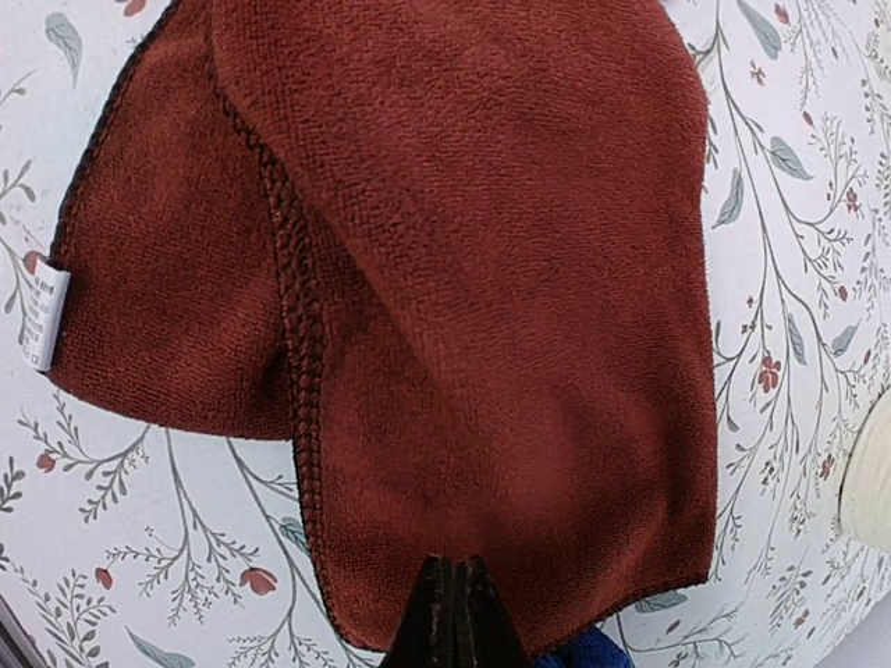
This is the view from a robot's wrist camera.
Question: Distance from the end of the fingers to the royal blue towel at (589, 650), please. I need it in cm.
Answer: Approx. 8.1 cm

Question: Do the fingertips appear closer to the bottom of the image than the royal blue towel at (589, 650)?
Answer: No

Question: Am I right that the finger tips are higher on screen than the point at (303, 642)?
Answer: Yes

